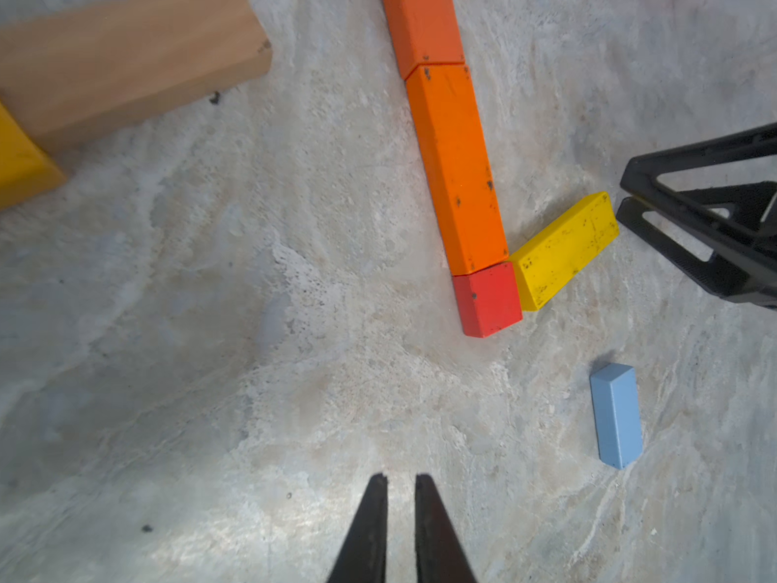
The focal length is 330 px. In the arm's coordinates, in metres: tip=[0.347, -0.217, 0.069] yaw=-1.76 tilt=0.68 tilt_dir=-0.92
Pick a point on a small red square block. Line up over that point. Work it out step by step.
Small red square block: pixel (486, 289)
Where the gripper would land: (342, 426)
Offset right in the picture ~ 0.068 m
Offset up in the picture ~ 0.056 m
Picture right, in the arm's axes = (cos(yaw), sin(yaw)) = (cos(-1.76), sin(-1.76)) = (-0.188, -0.982)
Picture up, in the arm's axes = (-sin(yaw), cos(yaw)) = (0.982, -0.188)
Move = offset right * picture right + offset up * picture up = 0.068 * (-0.188, -0.982) + 0.056 * (0.982, -0.188) = (0.042, -0.077) m
Goal = tip + move = (0.347, -0.217) + (0.042, -0.077) = (0.389, -0.294) m
Length of the move = sqrt(0.042**2 + (-0.077)**2) = 0.088 m
Already lined up (within 0.02 m)? 0.088 >= 0.02, so no
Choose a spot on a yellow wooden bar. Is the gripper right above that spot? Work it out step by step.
Yellow wooden bar: pixel (578, 236)
Where the gripper would land: (342, 426)
Offset right in the picture ~ 0.138 m
Offset up in the picture ~ 0.087 m
Picture right, in the arm's axes = (cos(yaw), sin(yaw)) = (cos(-1.76), sin(-1.76)) = (-0.188, -0.982)
Picture up, in the arm's axes = (-sin(yaw), cos(yaw)) = (0.982, -0.188)
Move = offset right * picture right + offset up * picture up = 0.138 * (-0.188, -0.982) + 0.087 * (0.982, -0.188) = (0.059, -0.152) m
Goal = tip + move = (0.347, -0.217) + (0.059, -0.152) = (0.406, -0.369) m
Length of the move = sqrt(0.059**2 + (-0.152)**2) = 0.163 m
Lined up (within 0.02 m)? 0.163 >= 0.02, so no
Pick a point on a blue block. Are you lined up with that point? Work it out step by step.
Blue block: pixel (614, 379)
Where the gripper would land: (342, 426)
Offset right in the picture ~ 0.180 m
Offset up in the picture ~ 0.002 m
Picture right, in the arm's axes = (cos(yaw), sin(yaw)) = (cos(-1.76), sin(-1.76)) = (-0.188, -0.982)
Picture up, in the arm's axes = (-sin(yaw), cos(yaw)) = (0.982, -0.188)
Move = offset right * picture right + offset up * picture up = 0.180 * (-0.188, -0.982) + 0.002 * (0.982, -0.188) = (-0.032, -0.177) m
Goal = tip + move = (0.347, -0.217) + (-0.032, -0.177) = (0.315, -0.394) m
Length of the move = sqrt((-0.032)**2 + (-0.177)**2) = 0.180 m
Lined up (within 0.02 m)? 0.180 >= 0.02, so no
